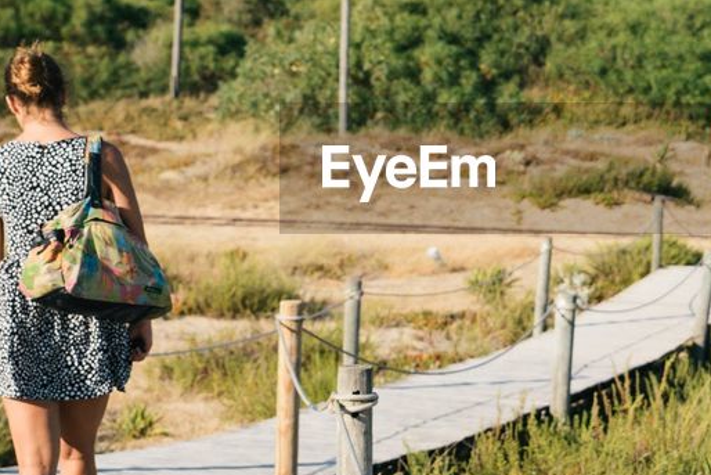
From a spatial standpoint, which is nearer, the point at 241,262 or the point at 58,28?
the point at 241,262

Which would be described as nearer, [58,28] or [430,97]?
[430,97]

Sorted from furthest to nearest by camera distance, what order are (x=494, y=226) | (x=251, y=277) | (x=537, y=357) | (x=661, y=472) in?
(x=494, y=226) > (x=251, y=277) > (x=537, y=357) > (x=661, y=472)

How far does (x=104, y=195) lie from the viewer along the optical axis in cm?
443

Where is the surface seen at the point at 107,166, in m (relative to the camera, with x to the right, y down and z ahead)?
(-0.74, -0.21, 4.41)

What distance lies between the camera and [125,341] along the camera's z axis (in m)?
4.52

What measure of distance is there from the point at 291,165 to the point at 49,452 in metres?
21.7

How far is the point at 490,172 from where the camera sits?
86.4 feet

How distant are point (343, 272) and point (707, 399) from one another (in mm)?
9721

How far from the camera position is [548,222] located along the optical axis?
74.5 feet

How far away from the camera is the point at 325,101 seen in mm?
29503

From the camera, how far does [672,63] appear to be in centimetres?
3125

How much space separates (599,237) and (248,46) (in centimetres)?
1554

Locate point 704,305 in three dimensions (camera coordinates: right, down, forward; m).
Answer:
(2.60, 0.51, 10.43)

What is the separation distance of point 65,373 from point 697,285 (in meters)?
9.93

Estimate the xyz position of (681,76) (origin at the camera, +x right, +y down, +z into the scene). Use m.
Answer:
(7.14, -3.52, 30.67)

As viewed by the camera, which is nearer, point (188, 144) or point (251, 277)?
point (251, 277)

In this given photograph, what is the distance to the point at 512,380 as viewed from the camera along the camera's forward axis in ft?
31.6

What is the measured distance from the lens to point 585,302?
43.2ft

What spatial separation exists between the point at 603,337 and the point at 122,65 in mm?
25293

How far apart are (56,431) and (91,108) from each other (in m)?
27.3

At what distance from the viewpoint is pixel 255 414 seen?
9364 millimetres

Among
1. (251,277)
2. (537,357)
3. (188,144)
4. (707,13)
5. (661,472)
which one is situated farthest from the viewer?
(707,13)
